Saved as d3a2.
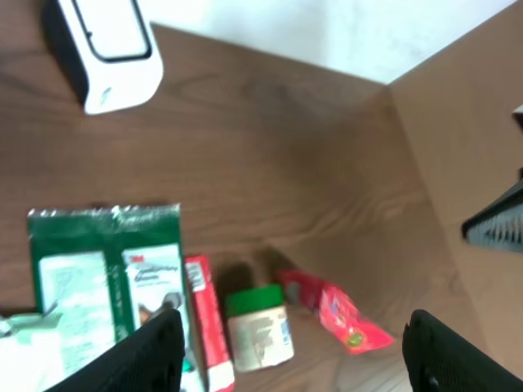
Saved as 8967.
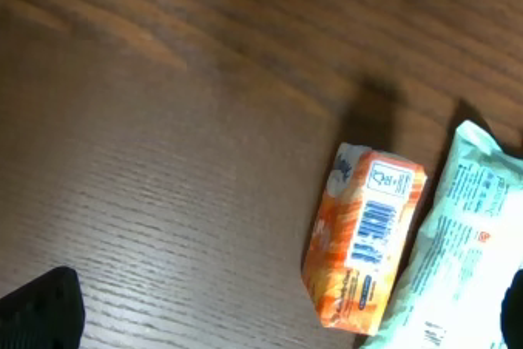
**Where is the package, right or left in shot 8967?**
Right

